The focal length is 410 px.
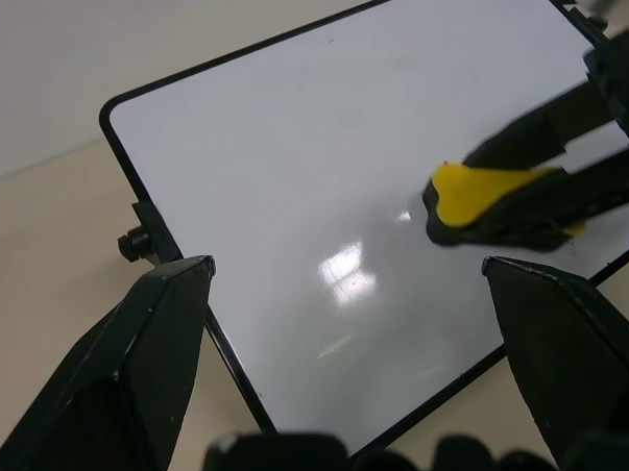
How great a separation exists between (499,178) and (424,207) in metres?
0.04

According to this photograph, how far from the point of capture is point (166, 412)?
0.236ft

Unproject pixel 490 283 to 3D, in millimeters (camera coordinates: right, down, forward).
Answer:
(46, 13, 106)

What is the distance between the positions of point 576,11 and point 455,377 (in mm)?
261

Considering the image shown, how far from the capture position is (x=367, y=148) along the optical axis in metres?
0.21

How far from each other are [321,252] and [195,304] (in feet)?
0.33

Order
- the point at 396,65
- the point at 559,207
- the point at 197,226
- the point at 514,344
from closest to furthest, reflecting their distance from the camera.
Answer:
the point at 514,344 < the point at 559,207 < the point at 197,226 < the point at 396,65

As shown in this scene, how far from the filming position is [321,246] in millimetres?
189

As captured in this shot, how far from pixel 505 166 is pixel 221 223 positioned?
13.4 centimetres

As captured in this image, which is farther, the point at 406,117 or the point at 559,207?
the point at 406,117

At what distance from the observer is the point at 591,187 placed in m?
0.15

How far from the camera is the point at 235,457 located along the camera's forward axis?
4.8cm

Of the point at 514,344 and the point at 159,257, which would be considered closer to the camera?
the point at 514,344

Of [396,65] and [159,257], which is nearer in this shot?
[159,257]

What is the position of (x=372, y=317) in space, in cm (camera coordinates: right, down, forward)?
(2.6, 3.6, 17.9)

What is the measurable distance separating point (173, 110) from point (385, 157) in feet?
0.37

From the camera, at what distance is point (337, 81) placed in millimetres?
227

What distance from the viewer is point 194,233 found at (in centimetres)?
18.7

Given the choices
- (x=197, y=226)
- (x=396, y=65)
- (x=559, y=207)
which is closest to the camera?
(x=559, y=207)

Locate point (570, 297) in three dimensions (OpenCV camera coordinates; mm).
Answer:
(46, 11, 73)

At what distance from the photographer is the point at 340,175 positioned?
0.20 metres

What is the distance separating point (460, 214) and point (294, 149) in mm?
87

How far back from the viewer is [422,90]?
0.23 m
